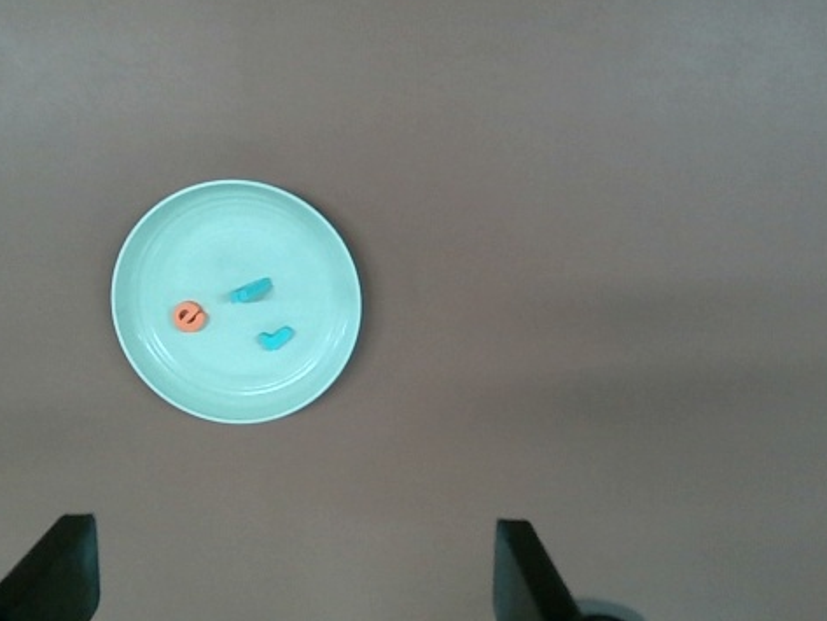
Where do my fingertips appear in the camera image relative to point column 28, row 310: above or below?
Below

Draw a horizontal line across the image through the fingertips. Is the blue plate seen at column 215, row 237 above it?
Yes

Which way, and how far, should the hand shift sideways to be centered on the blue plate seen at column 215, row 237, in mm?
Left: 91 mm

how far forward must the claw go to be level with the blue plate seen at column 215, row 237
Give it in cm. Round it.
Roughly 39 cm

